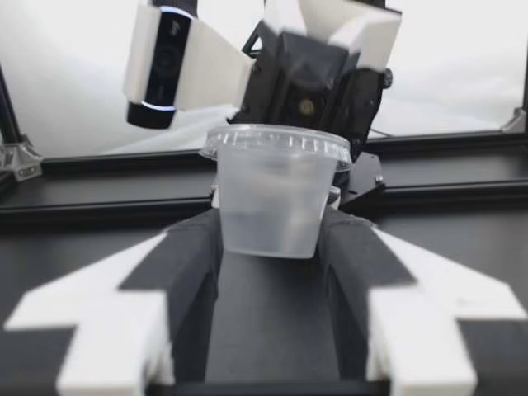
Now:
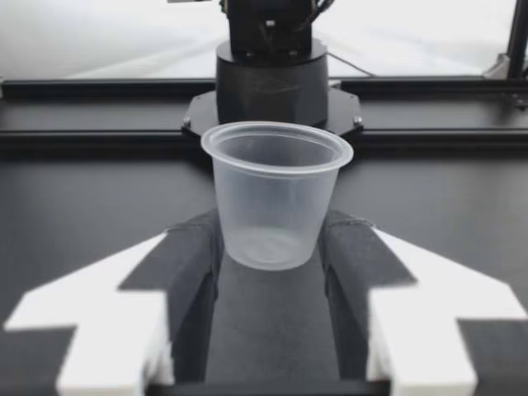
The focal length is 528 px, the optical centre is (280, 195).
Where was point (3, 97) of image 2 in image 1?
[43, 174]
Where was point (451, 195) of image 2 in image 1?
[477, 247]
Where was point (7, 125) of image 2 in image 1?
[46, 200]
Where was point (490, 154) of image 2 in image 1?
[514, 205]
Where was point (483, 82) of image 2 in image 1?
[502, 136]
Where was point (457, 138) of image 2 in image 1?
[479, 191]
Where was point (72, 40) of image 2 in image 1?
[105, 118]
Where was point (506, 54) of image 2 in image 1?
[522, 108]
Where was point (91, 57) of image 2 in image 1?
[123, 133]
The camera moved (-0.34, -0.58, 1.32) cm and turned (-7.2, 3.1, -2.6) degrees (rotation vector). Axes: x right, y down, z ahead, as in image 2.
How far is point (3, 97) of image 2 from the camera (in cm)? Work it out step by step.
In image 1: (43, 174)
Lens distortion: small
Without the rotation = (43, 174) rotated by (7.2, -3.1, 2.6) degrees = (7, 93)
Disparity in x = 7 - 3 = 4 px, too small to triangulate
Depth by eye ≈ 73.3 cm
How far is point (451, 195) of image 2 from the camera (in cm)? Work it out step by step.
In image 1: (477, 247)
Lens distortion: small
Without the rotation = (477, 247) rotated by (7.2, -3.1, 2.6) degrees = (443, 188)
Disparity in x = 443 - 451 = -8 px, too small to triangulate
Depth by eye ≈ 47.4 cm
